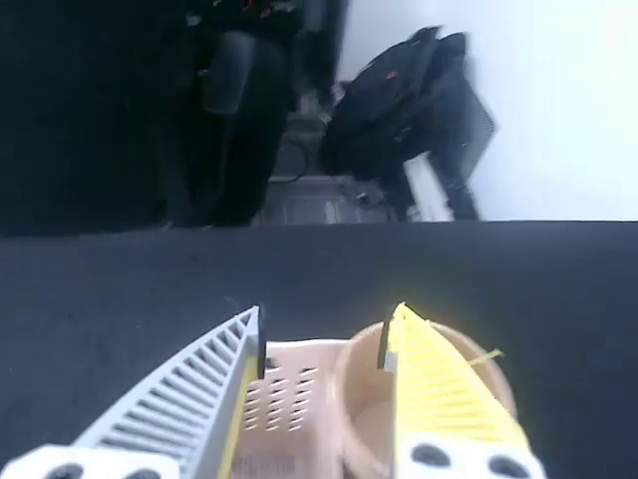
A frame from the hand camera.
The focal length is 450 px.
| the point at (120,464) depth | 0.072 metres. |
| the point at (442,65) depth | 0.930 metres. |
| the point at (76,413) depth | 0.427 metres. |
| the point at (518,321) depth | 0.468 metres. |
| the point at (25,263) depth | 0.557 metres. |
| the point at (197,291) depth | 0.516 metres. |
